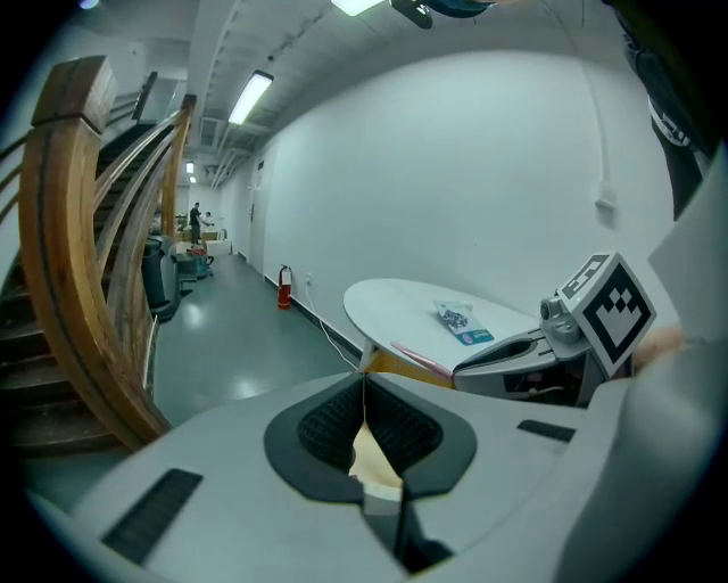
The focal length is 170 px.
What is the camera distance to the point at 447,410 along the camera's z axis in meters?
0.057

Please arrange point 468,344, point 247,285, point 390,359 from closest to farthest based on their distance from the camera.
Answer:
point 468,344, point 390,359, point 247,285

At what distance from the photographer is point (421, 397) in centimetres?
6.8

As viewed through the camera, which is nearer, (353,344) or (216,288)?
(353,344)

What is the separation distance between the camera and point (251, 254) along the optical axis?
2.895 m

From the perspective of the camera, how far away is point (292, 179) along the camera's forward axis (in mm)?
1674

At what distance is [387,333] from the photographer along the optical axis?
320 mm

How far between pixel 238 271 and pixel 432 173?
3.267 meters

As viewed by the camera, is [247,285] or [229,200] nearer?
[247,285]

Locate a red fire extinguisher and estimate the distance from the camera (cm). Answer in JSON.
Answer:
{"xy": [283, 288], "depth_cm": 173.2}

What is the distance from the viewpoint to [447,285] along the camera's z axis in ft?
2.643

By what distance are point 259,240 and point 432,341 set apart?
2.951m

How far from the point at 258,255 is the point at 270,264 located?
586mm

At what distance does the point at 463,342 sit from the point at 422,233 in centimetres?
67.4

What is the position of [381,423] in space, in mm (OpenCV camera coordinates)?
(11, 77, 82)

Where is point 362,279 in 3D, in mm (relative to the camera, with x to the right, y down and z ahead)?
(4, -45, 1178)

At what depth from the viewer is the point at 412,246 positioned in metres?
0.909

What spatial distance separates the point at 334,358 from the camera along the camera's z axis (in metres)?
1.279
